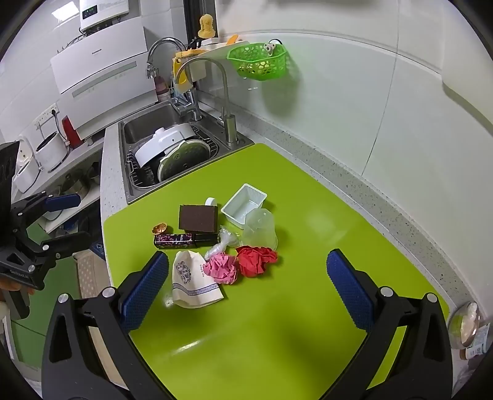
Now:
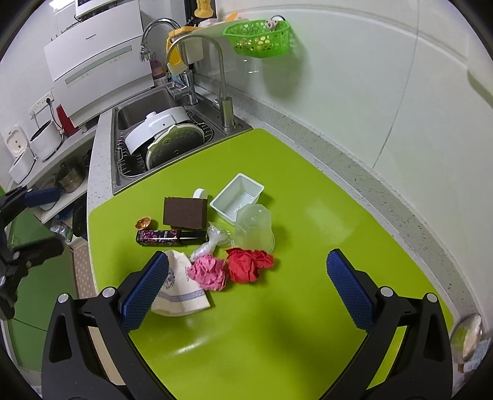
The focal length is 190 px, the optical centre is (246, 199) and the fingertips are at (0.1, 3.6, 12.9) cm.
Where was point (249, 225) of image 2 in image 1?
[256, 225]
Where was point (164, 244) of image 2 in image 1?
[180, 246]
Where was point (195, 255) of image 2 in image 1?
[209, 254]
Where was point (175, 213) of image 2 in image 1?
[189, 219]
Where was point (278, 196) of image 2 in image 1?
[279, 203]
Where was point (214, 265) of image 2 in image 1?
[227, 261]
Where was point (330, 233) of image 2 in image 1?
[327, 235]
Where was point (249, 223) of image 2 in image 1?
[256, 224]
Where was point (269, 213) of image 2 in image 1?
[272, 216]
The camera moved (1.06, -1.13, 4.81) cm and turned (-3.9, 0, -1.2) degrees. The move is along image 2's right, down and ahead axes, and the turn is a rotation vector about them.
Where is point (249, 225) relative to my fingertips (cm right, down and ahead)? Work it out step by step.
Same point in image 1: (256, 225)
Lens distortion: too large to triangulate
Estimated depth ≈ 23.5 cm
Right of the camera = (x - centre x) * depth / focal length = (249 - 246) * 23.5 / 190 = 0.4 cm
Down from the camera = (y - centre y) * depth / focal length = (225 - 199) * 23.5 / 190 = 3.2 cm
Offset = (right, down, depth) - fingertips = (0.4, 3.2, 23.5) - (0.1, 3.6, 12.9) = (0.3, -0.4, 10.6) cm
Is that point where the fingertips would close? no
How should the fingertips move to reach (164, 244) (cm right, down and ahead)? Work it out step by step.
Same point in image 1: (180, 246)
Lens distortion: too large to triangulate
Estimated depth ≈ 28.0 cm
Right of the camera ≈ -13.4 cm
Down from the camera ≈ 7.3 cm
Offset = (right, down, depth) - fingertips = (-13.4, 7.3, 28.0) - (0.1, 3.6, 12.9) = (-13.5, 3.7, 15.1) cm
Is that point where the fingertips would close? no
